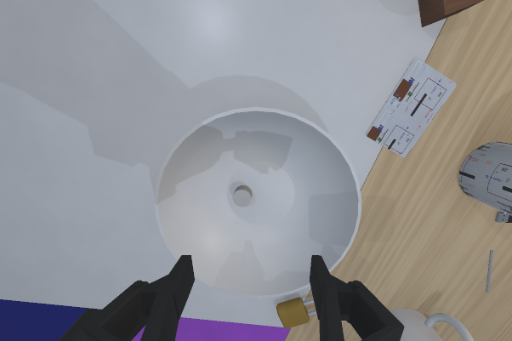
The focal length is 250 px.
Work out how much the end effector should move sideways and vertically to point at the card. Round it.
=> Right 16 centimeters, up 9 centimeters.
Starting from the current fingertip position, how should the arm move in the gripper frame to reach the can? Round it.
=> Right 23 centimeters, up 3 centimeters, forward 7 centimeters.
What direction, left or right, puts the gripper in line with the cap?
=> Left.
Is the fingertip distance to the bowl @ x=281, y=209 shorter than 30 centimeters? (Y/N)
=> Y.
